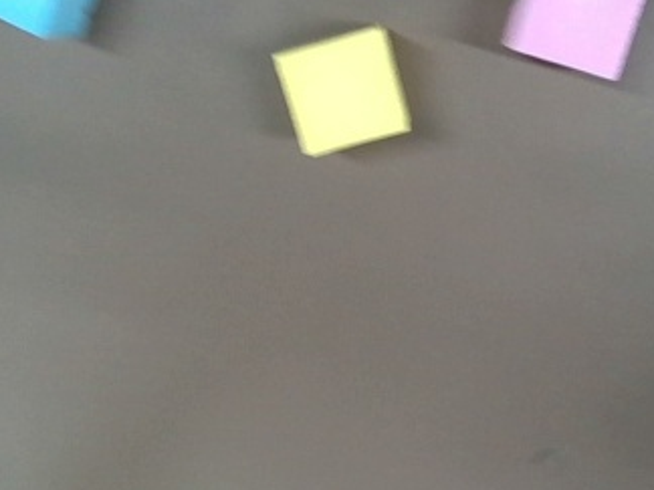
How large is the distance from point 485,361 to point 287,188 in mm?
194

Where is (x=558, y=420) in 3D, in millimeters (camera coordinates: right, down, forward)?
(180, 136, 586)

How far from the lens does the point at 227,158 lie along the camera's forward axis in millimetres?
557

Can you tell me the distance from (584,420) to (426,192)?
0.219m

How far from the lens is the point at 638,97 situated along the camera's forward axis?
513mm

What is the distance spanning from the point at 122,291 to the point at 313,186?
6.48 inches

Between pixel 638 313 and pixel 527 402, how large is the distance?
108 millimetres

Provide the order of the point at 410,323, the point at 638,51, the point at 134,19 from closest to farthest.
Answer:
the point at 638,51
the point at 134,19
the point at 410,323

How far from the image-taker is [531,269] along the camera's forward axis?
1.820 feet

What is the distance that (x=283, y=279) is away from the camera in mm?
577

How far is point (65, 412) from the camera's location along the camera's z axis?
62.9 centimetres

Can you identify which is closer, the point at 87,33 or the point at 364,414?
the point at 87,33

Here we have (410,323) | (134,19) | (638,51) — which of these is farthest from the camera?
(410,323)

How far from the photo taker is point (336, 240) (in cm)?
56.5

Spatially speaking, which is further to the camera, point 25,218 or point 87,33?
point 25,218

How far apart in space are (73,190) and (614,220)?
381mm

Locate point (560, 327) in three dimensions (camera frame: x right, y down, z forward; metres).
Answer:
(0.173, 0.061, 0.565)

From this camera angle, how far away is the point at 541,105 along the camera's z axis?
0.522 m

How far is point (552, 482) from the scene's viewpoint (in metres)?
0.603

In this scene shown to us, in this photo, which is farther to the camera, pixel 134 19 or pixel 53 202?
pixel 53 202

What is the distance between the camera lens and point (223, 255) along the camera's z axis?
1.895 feet

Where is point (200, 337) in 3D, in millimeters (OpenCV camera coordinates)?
(-94, 71, 598)

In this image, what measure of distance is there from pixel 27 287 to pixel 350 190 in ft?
0.825
